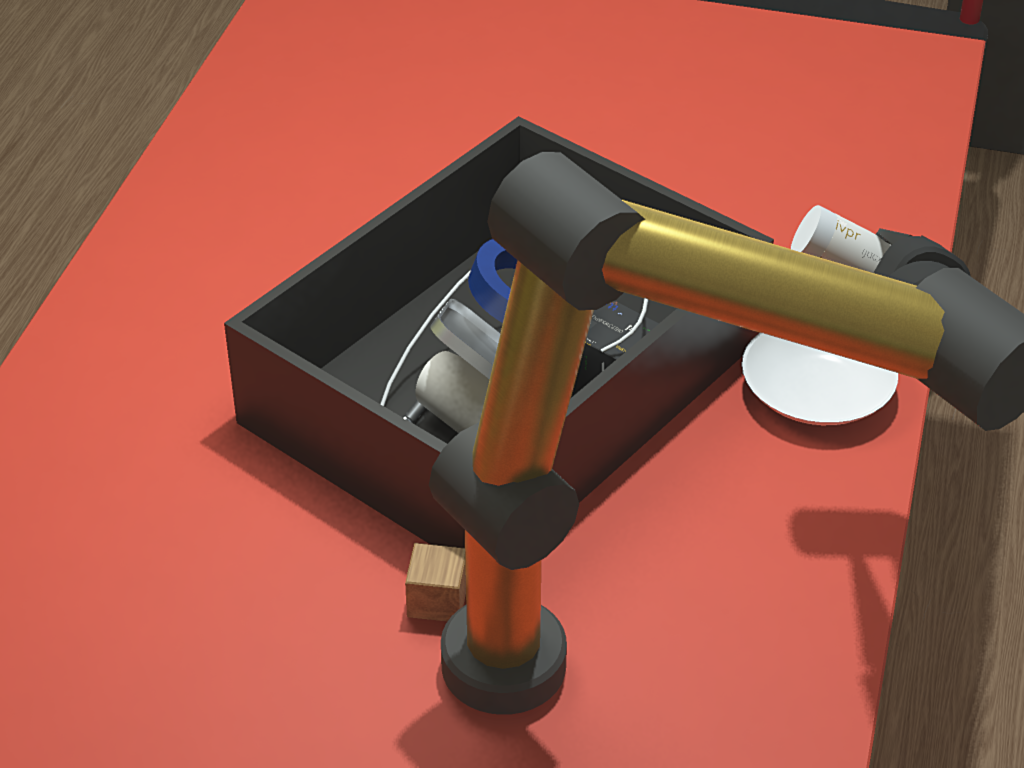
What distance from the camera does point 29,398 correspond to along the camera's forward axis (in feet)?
6.023

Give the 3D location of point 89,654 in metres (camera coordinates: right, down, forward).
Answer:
(-0.340, 0.218, 1.615)

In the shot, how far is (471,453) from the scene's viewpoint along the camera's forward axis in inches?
57.20

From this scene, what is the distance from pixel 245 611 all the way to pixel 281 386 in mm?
201

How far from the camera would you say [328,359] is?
1865 millimetres

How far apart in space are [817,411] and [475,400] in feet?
1.049

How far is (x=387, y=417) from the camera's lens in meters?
1.645

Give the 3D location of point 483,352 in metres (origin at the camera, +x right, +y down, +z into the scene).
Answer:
(-0.025, -0.027, 1.747)

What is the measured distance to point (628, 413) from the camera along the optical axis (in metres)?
1.738

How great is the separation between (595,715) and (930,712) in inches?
42.41

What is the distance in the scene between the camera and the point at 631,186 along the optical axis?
1.889m

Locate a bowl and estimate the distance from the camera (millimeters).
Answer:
(814, 382), 1848 millimeters

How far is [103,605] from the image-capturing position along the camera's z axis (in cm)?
165.3

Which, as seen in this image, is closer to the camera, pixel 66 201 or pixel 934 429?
pixel 934 429

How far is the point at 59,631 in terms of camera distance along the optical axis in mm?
1633

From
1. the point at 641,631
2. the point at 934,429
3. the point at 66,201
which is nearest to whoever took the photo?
the point at 641,631

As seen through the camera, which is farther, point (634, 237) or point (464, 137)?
point (464, 137)

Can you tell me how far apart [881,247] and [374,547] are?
1.612 ft
